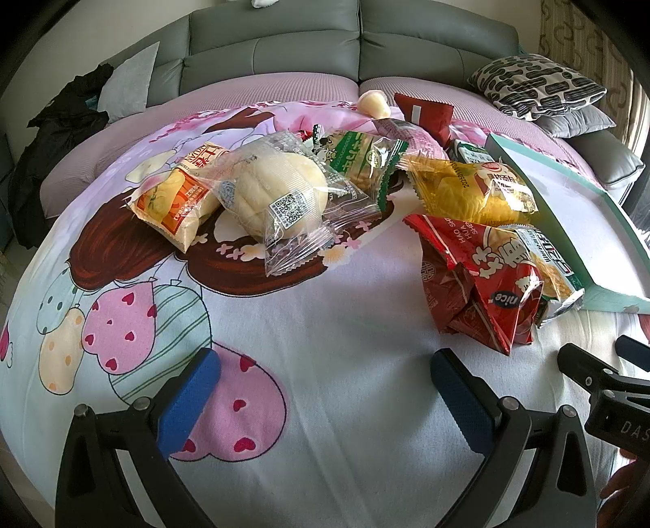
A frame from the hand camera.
camera depth of the spot at (355, 426) (cm):
8.8
the spot at (214, 195) camera distance (cm):
15.4
the spot at (453, 475) distance from lens (cm):
7.1
real distance the spot at (239, 85) to the spot at (467, 323) (cm):
82.8
